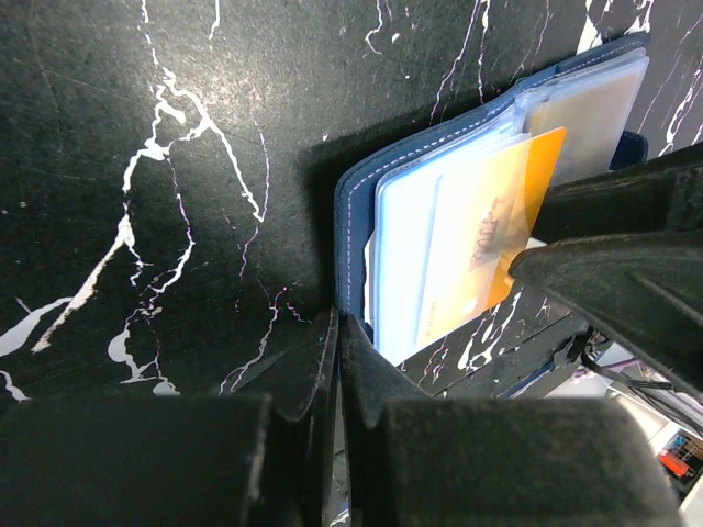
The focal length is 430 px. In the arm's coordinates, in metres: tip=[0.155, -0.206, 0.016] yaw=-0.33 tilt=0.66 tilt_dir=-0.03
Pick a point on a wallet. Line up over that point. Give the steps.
Wallet: pixel (435, 213)
Where the gripper would land: (333, 315)
Error right in the picture ≈ 0.029 m
Error up in the picture ≈ 0.039 m
Picture right, in the arm's axes = (cos(yaw), sin(yaw)) = (cos(-0.33), sin(-0.33)) = (0.946, -0.324)
Picture up, in the arm's axes = (-sin(yaw), cos(yaw)) = (0.324, 0.946)
Move = error right × picture right + error up × picture up = 0.029 × (0.946, -0.324) + 0.039 × (0.324, 0.946) = (0.040, 0.027) m
Goal = tip + move = (0.155, -0.206) + (0.040, 0.027) = (0.195, -0.179) m
Distance to move = √(0.040² + 0.027²) = 0.048 m
Lined up before moving (within 0.02 m)? 0.048 ≥ 0.02, so no
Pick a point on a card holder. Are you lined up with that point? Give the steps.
Card holder: pixel (355, 197)
Where the gripper would land: (333, 315)
Error right in the picture ≈ 0.000 m
Error up in the picture ≈ 0.052 m
Picture right, in the arm's axes = (cos(yaw), sin(yaw)) = (cos(-0.33), sin(-0.33)) = (0.946, -0.324)
Picture up, in the arm's axes = (-sin(yaw), cos(yaw)) = (0.324, 0.946)
Move = error right × picture right + error up × picture up = 0.000 × (0.946, -0.324) + 0.052 × (0.324, 0.946) = (0.017, 0.049) m
Goal = tip + move = (0.155, -0.206) + (0.017, 0.049) = (0.172, -0.157) m
Distance to move = √(0.017² + 0.049²) = 0.052 m
Lined up (within 0.02 m)? 0.052 ≥ 0.02, so no
